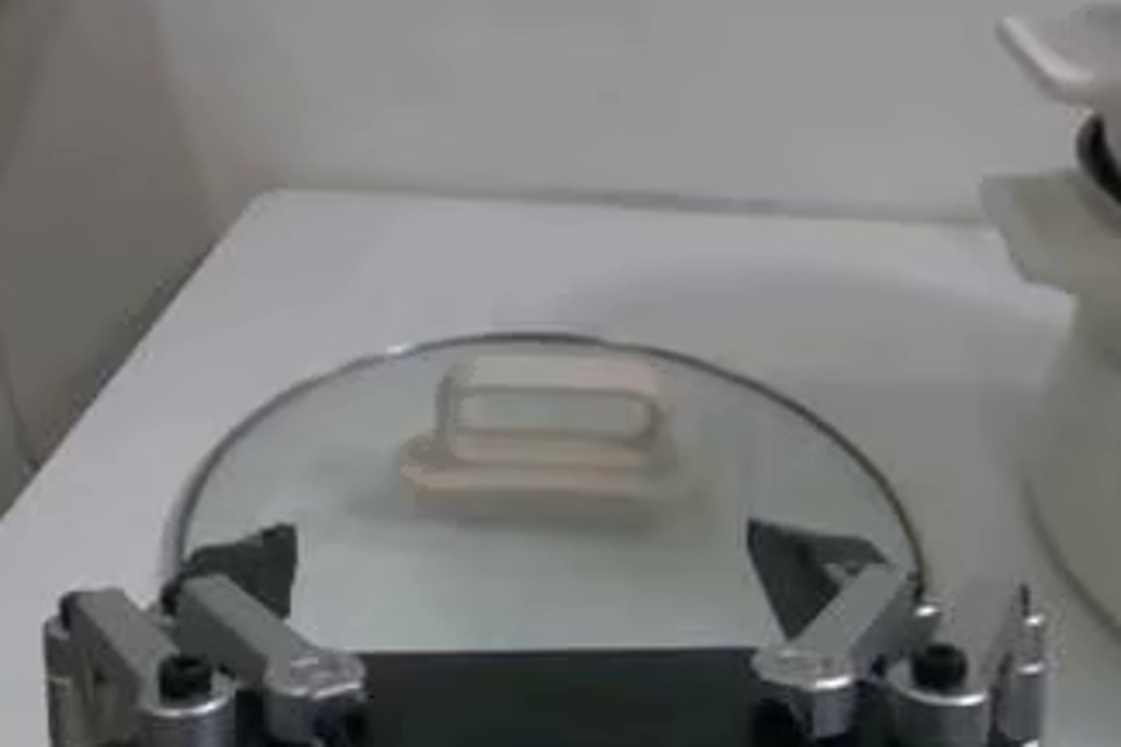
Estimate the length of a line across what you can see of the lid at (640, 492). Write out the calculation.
True span ≈ 28.3 cm
Endpoints: (192, 492), (890, 492)
Span in the image = 890 - 192 = 698 px
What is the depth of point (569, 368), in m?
0.421
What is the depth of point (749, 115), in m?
0.711
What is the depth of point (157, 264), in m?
0.811
